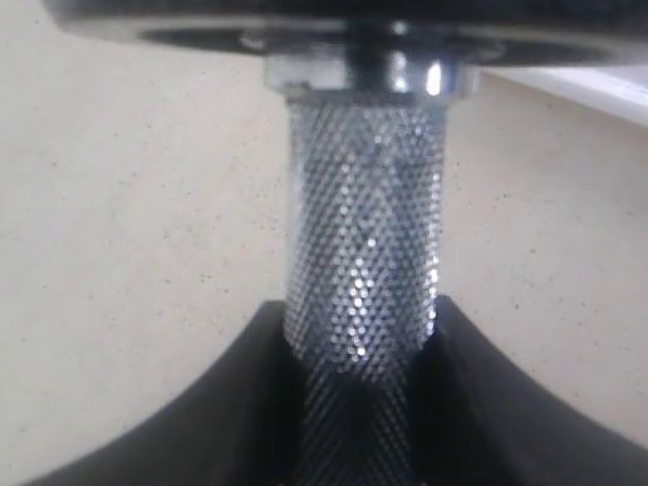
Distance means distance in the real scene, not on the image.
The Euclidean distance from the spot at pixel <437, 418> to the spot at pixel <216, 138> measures 0.213 meters.
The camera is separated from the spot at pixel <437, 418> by 0.098 meters.
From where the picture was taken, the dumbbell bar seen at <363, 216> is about 0.092 meters away.
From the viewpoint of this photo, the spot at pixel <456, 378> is 0.090 meters away.
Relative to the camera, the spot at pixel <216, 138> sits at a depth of 0.286 meters.
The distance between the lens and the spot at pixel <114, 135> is 0.305 meters.
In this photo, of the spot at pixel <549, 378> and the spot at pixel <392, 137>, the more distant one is the spot at pixel <549, 378>.
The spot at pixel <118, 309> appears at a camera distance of 0.265 meters.
